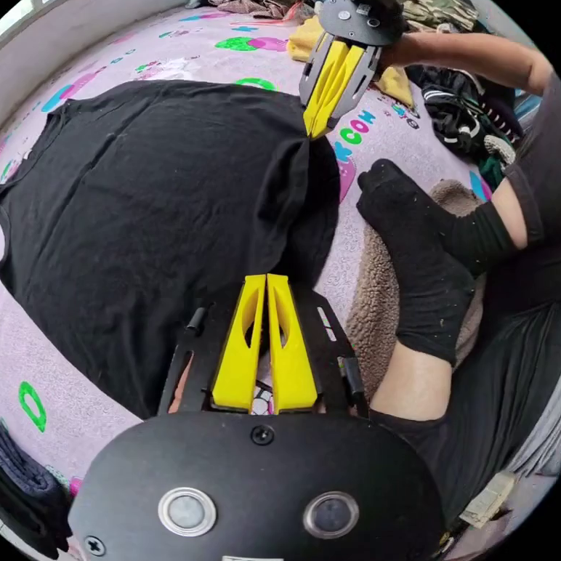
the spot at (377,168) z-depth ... 8.3 inches.
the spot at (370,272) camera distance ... 10.1 inches.
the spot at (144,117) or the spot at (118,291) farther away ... The spot at (144,117).
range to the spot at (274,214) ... 10.4 inches.
